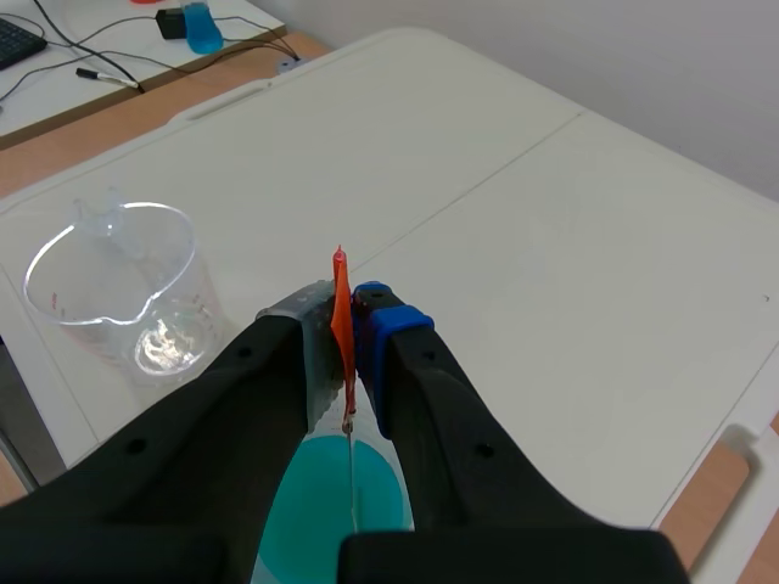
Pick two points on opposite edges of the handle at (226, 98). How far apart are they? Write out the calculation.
Real size: about 12.2 cm
Endpoints: (168, 124), (270, 80)
Size in the image = sqrt((270 - 168)^2 + (124 - 80)^2) = 111 px
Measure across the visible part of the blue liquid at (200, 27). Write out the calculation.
Real size: about 5.8 cm
Endpoints: (186, 35), (213, 22)
Size in the image = sqrt((213 - 186)^2 + (35 - 22)^2) = 30 px
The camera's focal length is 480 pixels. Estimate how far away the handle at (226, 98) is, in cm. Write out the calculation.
Depth = focal length * real size / size in the image = 480 * 12.2 / 111 = 52.8 cm
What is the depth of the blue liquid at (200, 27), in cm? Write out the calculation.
Depth = focal length * real size / size in the image = 480 * 5.8 / 30 = 92.8 cm
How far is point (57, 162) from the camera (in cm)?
76.4
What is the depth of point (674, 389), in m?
0.32
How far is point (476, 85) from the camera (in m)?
0.53
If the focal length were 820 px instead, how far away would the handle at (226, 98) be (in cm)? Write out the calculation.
Depth = focal length * real size / size in the image = 820 * 12.2 / 111 = 90.1 cm
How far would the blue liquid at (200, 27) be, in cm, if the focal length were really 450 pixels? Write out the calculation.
Depth = focal length * real size / size in the image = 450 * 5.8 / 30 = 87.0 cm
